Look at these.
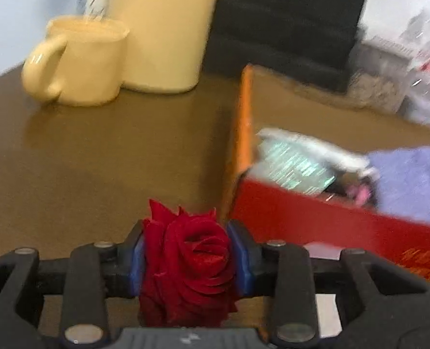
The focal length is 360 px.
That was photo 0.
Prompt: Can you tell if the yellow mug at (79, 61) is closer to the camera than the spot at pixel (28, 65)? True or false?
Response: False

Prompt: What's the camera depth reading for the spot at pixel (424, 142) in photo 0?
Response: 399 millimeters

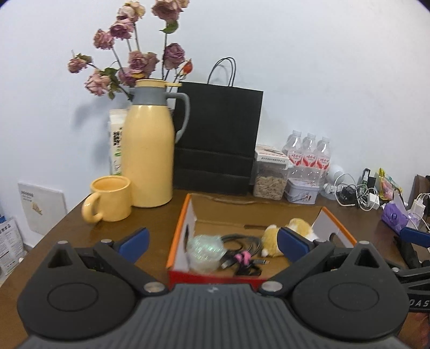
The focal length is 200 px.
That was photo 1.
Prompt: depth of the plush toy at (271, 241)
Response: 347 millimeters

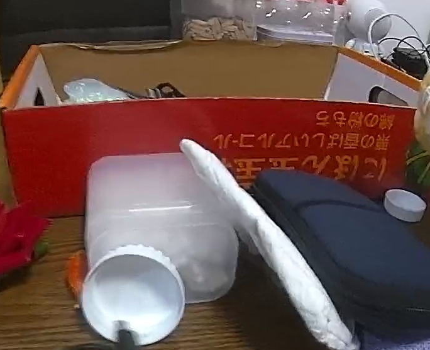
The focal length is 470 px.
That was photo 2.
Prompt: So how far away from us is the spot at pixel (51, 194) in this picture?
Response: 259 millimeters

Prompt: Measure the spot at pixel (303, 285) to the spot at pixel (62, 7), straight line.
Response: 556 millimeters

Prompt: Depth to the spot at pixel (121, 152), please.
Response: 257 millimeters

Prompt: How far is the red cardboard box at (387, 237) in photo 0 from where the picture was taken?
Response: 199 millimeters

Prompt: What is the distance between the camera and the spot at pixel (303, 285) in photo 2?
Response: 155 millimeters

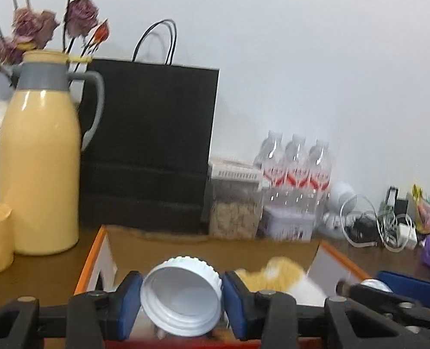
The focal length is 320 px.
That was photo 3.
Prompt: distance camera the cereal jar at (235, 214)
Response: 623 millimeters

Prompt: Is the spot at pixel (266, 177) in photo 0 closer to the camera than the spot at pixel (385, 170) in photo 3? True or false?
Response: True

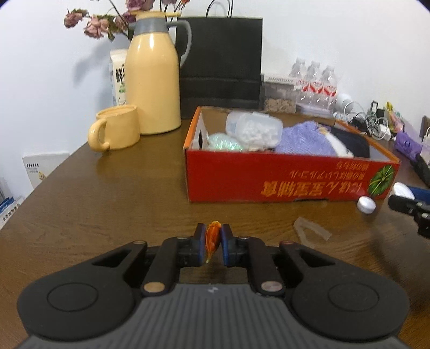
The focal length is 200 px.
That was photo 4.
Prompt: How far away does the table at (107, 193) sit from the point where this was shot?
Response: 257 millimeters

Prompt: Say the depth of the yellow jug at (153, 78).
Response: 397 millimeters

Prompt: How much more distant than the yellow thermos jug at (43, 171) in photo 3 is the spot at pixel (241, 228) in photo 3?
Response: 213 millimeters

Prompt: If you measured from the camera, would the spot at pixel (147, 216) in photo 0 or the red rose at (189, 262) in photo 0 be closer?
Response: The red rose at (189, 262) in photo 0

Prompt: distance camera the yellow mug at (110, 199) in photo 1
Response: 383 millimeters

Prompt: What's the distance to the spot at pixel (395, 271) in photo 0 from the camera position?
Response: 86 millimeters

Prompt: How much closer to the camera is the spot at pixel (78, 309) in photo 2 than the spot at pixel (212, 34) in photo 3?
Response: 479 millimeters

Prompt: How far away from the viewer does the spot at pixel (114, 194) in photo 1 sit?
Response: 386 millimeters

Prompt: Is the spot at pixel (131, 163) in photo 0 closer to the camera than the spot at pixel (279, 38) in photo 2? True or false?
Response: True

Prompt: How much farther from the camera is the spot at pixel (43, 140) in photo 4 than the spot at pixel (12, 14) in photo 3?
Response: 151 millimeters

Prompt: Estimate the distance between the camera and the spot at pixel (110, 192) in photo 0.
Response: 263 millimeters

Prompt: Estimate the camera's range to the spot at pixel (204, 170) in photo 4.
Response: 216 millimeters

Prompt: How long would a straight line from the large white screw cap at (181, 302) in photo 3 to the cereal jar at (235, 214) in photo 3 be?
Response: 487 millimeters

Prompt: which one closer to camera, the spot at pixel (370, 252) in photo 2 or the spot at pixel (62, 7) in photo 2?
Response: The spot at pixel (370, 252) in photo 2

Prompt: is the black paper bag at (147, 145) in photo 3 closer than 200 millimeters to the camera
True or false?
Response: False

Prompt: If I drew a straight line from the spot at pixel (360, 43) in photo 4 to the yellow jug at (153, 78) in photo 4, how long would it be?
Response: 806 millimeters

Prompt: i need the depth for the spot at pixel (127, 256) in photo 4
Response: 77 millimeters

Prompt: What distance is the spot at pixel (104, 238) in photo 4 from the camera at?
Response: 187 millimeters

